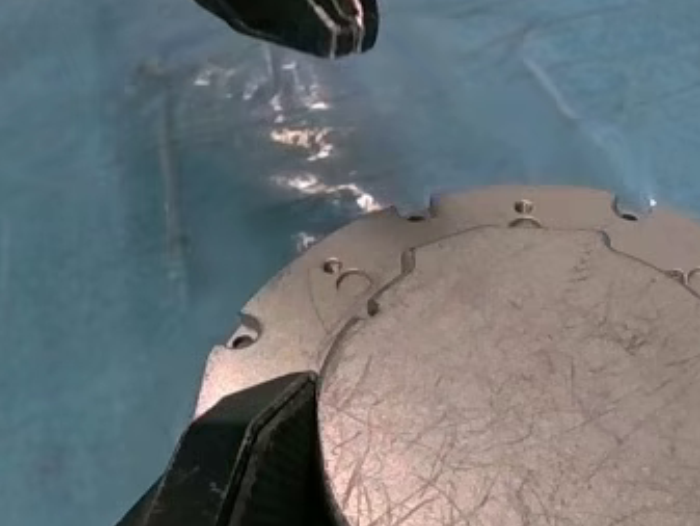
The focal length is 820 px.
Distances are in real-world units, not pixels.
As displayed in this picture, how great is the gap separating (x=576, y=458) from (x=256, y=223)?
0.124 meters

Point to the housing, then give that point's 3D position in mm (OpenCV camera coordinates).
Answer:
(281, 319), at (-9, 8, 112)

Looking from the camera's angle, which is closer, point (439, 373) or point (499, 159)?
point (439, 373)

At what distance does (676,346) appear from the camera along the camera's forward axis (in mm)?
95

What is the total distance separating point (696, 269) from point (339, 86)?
0.445 feet

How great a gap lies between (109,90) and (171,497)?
0.192m

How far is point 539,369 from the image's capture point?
0.311ft

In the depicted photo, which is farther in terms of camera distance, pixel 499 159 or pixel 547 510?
pixel 499 159

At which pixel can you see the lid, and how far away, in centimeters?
(545, 427), 8.9 centimeters

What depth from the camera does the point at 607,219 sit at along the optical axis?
119 millimetres

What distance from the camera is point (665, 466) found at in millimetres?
85

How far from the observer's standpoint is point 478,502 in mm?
84

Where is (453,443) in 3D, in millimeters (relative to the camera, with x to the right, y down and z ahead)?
(12, 20, 90)

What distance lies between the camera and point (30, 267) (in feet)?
0.669

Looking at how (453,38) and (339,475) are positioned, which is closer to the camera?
(339,475)

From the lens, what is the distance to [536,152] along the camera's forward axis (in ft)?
0.642

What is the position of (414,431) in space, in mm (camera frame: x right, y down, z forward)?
(7, 19, 92)

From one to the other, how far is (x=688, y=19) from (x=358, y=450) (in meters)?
0.175

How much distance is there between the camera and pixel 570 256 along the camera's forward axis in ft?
0.348
